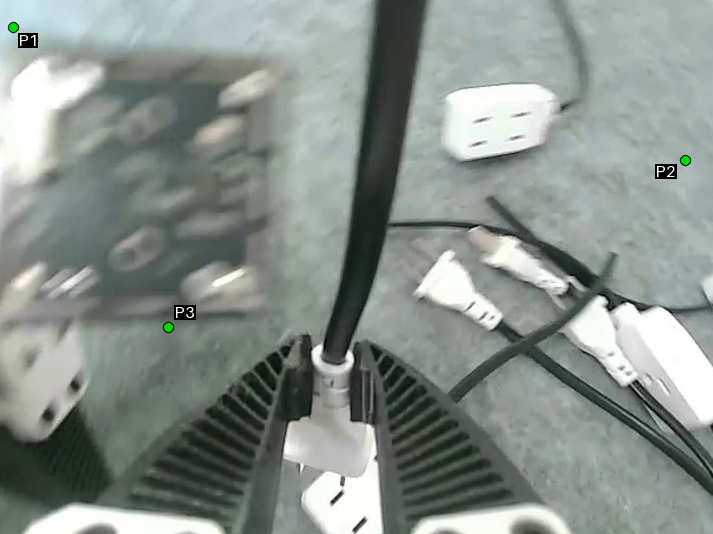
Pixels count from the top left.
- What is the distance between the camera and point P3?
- about 21.3cm
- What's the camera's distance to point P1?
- about 26.7cm
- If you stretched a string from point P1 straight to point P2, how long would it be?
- about 35.9cm
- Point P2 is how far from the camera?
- about 29.4cm
